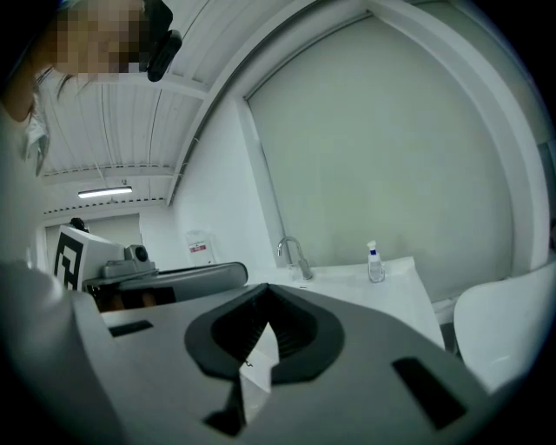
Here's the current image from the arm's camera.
What distance separates the surface at (308, 198) from the camera (cm)? Just the number.

80.1

How far is it from the surface at (184, 120) over to the surface at (222, 128) (cm)? Just the number.

78.0

From the camera's point of view, is the surface at (184, 120) or the surface at (351, 265) farther away?

surface at (184, 120)

depth from camera for the surface at (176, 143)
Report lengths in cm. Just the number.

157.8

Estimate how far the surface at (365, 277) lies from the surface at (176, 143) in the physical scene. Report lengths in cm. Just the number.

264.8

Tell me the distance between the camera and the surface at (222, 128). Report lengths in cm. Just the number.

108.8

